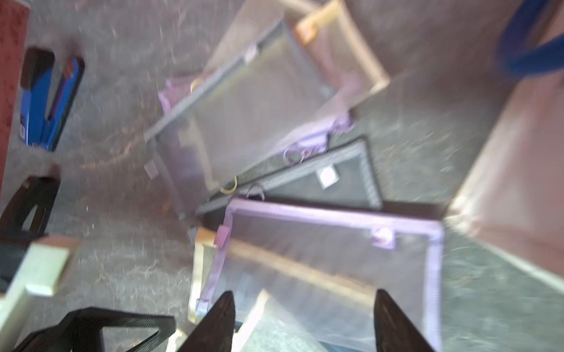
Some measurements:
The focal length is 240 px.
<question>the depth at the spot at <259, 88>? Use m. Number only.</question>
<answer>0.275</answer>
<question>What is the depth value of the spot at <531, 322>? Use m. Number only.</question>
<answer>0.197</answer>
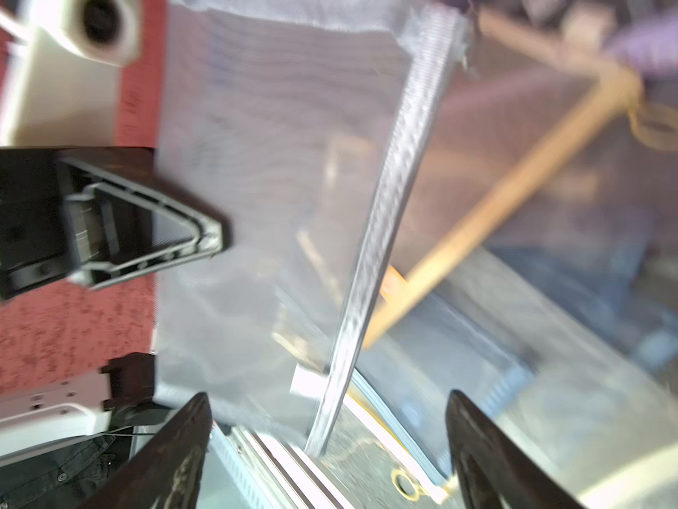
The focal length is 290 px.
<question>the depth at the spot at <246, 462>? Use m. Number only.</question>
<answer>0.395</answer>
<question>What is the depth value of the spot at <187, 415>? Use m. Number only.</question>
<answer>0.080</answer>
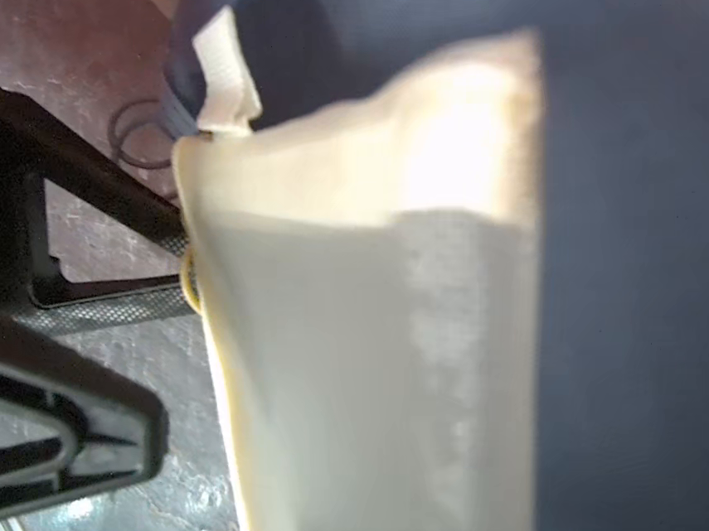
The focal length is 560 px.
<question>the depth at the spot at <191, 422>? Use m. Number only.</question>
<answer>0.190</answer>
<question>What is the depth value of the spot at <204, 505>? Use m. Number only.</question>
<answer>0.190</answer>
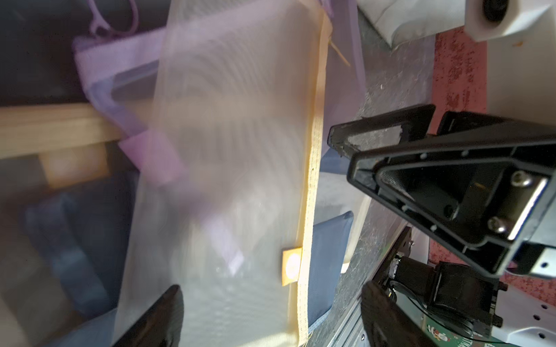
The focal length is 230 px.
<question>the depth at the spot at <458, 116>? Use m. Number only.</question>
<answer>0.150</answer>
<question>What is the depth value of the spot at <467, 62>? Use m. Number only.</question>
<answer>0.499</answer>
